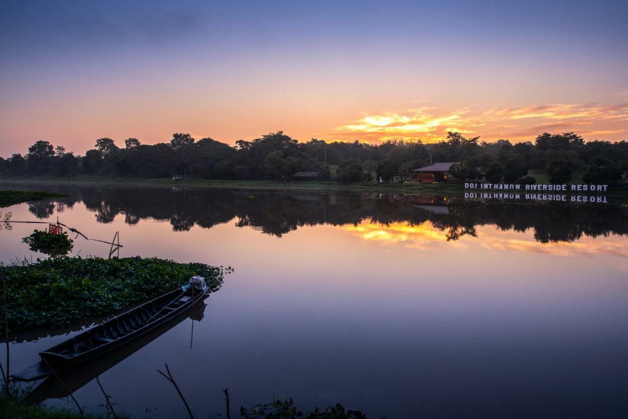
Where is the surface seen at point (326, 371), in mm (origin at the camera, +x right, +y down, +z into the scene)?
(270, 3633, 9016)

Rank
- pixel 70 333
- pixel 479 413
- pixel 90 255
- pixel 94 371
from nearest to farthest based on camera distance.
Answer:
pixel 479 413 → pixel 94 371 → pixel 70 333 → pixel 90 255

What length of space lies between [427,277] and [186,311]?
371 inches

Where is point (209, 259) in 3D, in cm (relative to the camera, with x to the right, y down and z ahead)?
(-503, 239, 1938)

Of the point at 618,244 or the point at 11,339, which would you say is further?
the point at 618,244

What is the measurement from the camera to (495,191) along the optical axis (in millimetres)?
66188

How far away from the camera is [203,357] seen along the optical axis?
9.69m

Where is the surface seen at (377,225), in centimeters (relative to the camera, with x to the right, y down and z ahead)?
(479, 123, 3050)

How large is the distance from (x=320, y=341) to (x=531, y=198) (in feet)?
175

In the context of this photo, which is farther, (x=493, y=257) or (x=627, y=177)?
(x=627, y=177)

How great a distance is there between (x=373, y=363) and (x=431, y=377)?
1.31 metres

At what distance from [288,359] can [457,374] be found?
3.85 metres

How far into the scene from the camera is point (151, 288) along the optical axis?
13.5m

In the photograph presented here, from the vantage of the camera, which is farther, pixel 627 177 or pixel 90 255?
pixel 627 177

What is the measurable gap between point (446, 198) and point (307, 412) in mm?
52405

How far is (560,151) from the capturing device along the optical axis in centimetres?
7775

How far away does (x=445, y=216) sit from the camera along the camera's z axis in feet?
121

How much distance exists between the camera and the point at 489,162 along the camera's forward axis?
224 ft

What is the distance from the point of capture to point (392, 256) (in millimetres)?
20094

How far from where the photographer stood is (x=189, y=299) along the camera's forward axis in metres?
12.2

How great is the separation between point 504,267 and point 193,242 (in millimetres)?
16512

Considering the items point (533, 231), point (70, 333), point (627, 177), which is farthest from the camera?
point (627, 177)

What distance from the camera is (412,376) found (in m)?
8.87
